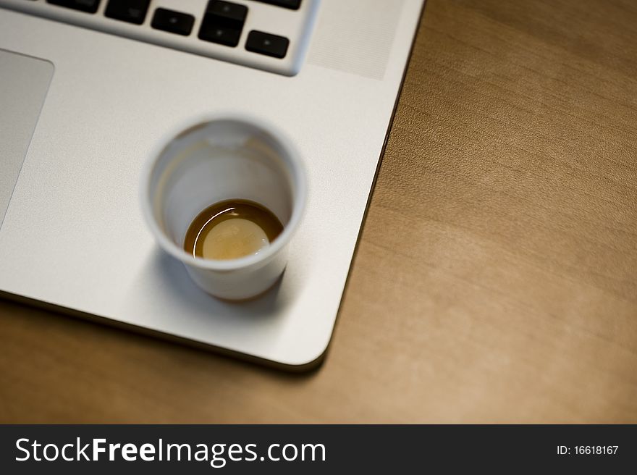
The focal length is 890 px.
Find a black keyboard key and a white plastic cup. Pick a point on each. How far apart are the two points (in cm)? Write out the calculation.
Black keyboard key: at (267, 44), depth ≈ 33.9 cm
White plastic cup: at (218, 179), depth ≈ 31.3 cm
Offset in the image plane ≈ 5.6 cm
Depth offset = 33.9 - 31.3 = 2.6 cm
Total distance = √(offset in the image plane² + depth offset²) = √(5.6² + 2.6²) = 6.2 cm
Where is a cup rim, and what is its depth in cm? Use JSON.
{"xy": [245, 260], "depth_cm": 27.5}
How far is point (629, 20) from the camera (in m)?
0.360
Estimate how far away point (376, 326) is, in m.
0.322
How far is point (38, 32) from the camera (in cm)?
34.8
